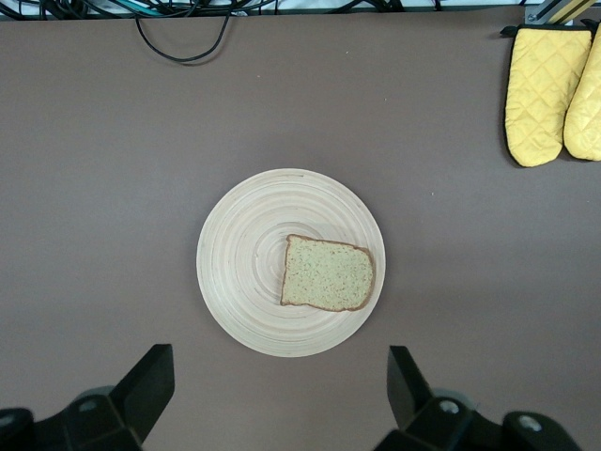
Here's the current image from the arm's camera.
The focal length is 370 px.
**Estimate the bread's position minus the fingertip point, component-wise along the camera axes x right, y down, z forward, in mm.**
(51, 13, 420)

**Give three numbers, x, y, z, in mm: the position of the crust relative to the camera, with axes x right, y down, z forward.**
(-13, 10, 599)

